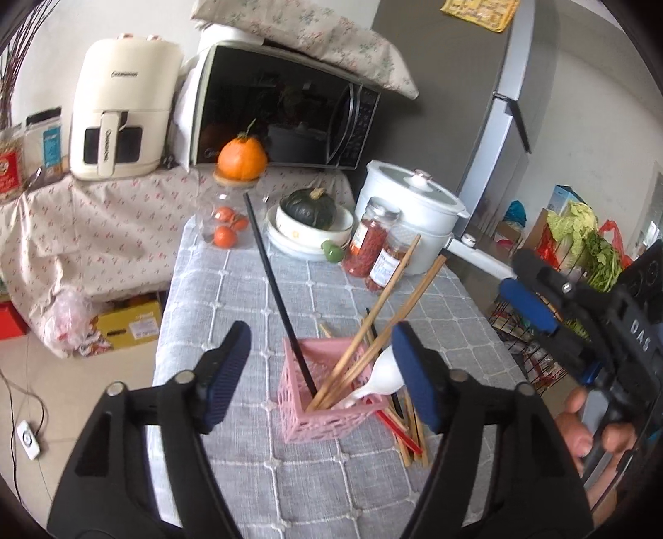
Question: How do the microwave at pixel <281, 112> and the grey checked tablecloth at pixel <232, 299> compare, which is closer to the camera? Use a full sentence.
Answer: Weighing the microwave at pixel <281, 112> against the grey checked tablecloth at pixel <232, 299> for camera distance, the nearer is the grey checked tablecloth.

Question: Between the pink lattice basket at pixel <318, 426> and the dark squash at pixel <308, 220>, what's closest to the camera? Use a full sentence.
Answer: Looking at the pink lattice basket at pixel <318, 426> and the dark squash at pixel <308, 220>, the camera sits closer to the pink lattice basket.

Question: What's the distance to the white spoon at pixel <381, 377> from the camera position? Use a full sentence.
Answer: The estimated depth of the white spoon at pixel <381, 377> from the camera is 18.4 cm.

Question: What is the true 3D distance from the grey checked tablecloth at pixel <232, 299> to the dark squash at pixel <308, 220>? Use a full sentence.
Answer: Taking depth into account, the grey checked tablecloth at pixel <232, 299> and the dark squash at pixel <308, 220> are 19.3 cm apart.

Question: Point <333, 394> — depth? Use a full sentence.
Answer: The estimated depth of point <333, 394> from the camera is 20.8 cm.

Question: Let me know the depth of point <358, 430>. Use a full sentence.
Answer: The depth of point <358, 430> is 24.1 cm.

